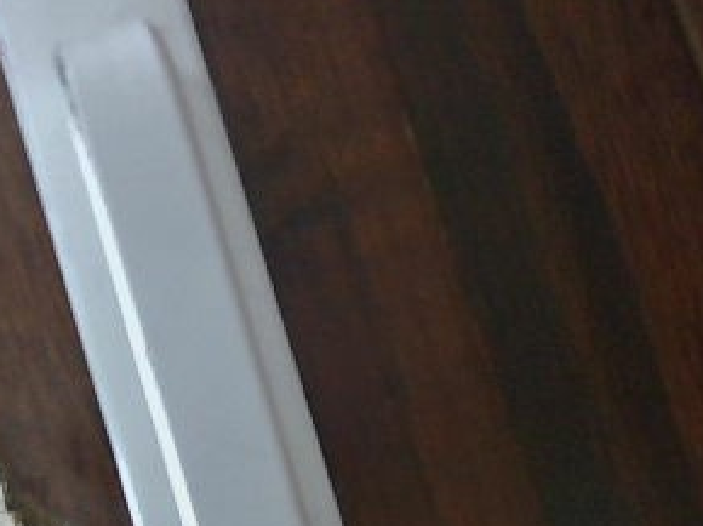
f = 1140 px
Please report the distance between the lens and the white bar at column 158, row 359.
13.9 centimetres

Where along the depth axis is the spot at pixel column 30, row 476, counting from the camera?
18.9 centimetres

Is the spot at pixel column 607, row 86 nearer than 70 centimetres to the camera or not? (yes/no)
yes

